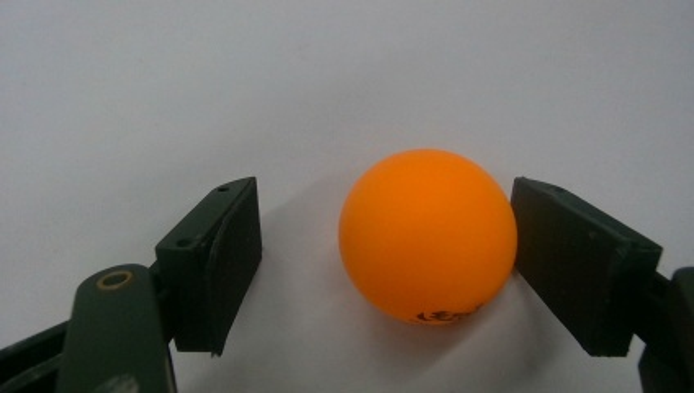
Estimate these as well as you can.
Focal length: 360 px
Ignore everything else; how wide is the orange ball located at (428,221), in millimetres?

roughly 38 millimetres

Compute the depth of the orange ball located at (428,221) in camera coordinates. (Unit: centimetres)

roughly 6.9 centimetres

